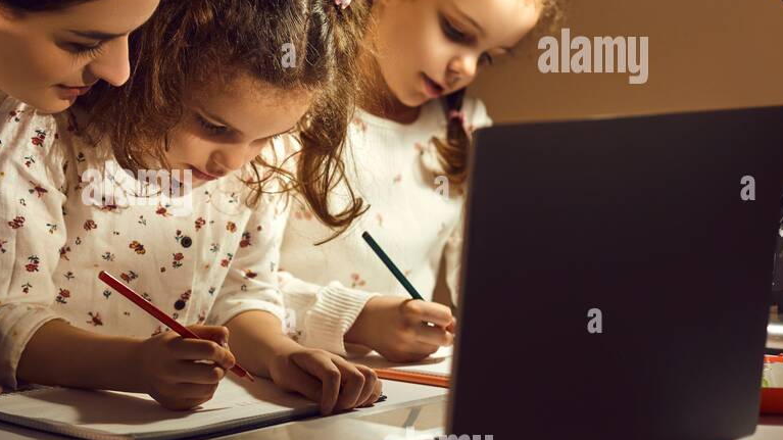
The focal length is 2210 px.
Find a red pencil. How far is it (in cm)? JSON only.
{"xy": [162, 316], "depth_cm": 192.5}
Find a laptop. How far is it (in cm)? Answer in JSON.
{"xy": [571, 325], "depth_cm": 157.5}
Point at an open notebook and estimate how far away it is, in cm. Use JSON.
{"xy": [142, 412], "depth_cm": 189.1}
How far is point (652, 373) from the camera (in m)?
1.65
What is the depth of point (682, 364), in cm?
167.7
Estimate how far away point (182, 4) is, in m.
2.17
